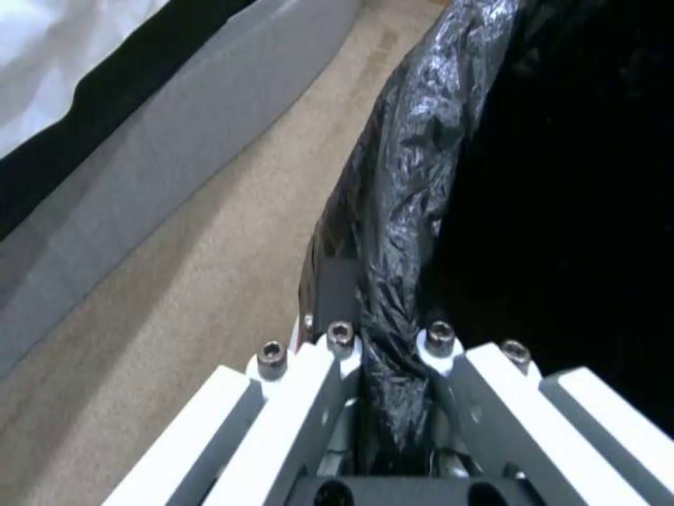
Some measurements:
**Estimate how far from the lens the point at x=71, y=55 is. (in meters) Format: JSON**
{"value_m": 0.317}

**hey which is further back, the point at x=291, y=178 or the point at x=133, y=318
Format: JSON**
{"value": "point at x=291, y=178"}

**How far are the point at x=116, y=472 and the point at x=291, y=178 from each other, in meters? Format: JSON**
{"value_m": 0.449}

